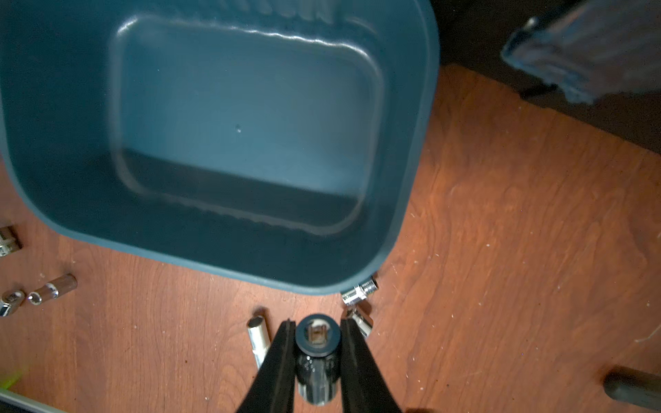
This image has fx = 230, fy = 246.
Query: Camera distance of the point at (554, 181)? In millimeters, please. Leave out the unit.
Result: 169
Query: Is the point at (312, 253) less than 100mm away from where the picture was taken?
Result: no
Query: Check if the point at (447, 362) is closer to camera than the point at (64, 127).
Result: no
Query: what depth is the point at (481, 281) at
In millimeters, please. Leave out the unit.
Result: 190
Query: How far away does the point at (345, 269) sit from the point where this was shot? In millimeters, please. Leave out the unit.
Result: 143
Query: How far apart are the point at (554, 181) and the point at (345, 269) in real space, point to point? In millimeters, please. Leave out the unit.
Result: 167
Query: For this image, determine the depth of the point at (108, 279). In millimeters, please. Leave out the unit.
Result: 231
